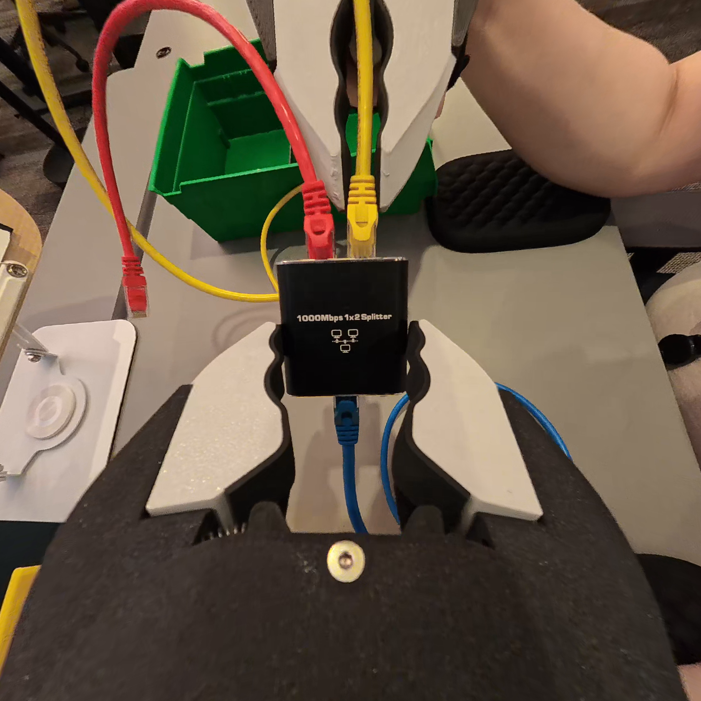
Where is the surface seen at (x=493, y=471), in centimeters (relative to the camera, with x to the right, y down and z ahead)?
(3.1, 2.6, 6.8)

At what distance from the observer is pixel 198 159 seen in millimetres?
390

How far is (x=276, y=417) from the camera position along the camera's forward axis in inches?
3.14

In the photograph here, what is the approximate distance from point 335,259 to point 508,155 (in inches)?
13.91

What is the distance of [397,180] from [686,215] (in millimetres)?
556

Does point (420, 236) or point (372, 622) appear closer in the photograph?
point (372, 622)

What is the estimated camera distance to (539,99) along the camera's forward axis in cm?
23.9

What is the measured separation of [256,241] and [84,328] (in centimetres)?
24.8

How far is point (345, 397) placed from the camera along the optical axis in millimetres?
138

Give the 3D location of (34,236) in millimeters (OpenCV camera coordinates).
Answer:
(-288, -105, 280)

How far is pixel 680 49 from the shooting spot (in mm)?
1216

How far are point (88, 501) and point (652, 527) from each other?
1.184 feet

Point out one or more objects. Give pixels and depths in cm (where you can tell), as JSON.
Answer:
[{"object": "red cord plug", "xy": [318, 226]}, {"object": "yellow cord plug", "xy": [362, 222]}, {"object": "black switch box", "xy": [343, 326], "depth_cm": 12.5}, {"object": "blue cord plug", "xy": [346, 418]}, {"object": "green bin", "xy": [205, 190], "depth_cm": 31.3}]

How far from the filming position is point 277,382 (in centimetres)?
10.0

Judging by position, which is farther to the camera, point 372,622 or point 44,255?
point 44,255

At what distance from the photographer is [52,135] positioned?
1.455m

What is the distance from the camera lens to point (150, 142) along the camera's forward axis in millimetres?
498

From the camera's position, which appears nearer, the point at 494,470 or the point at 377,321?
the point at 494,470
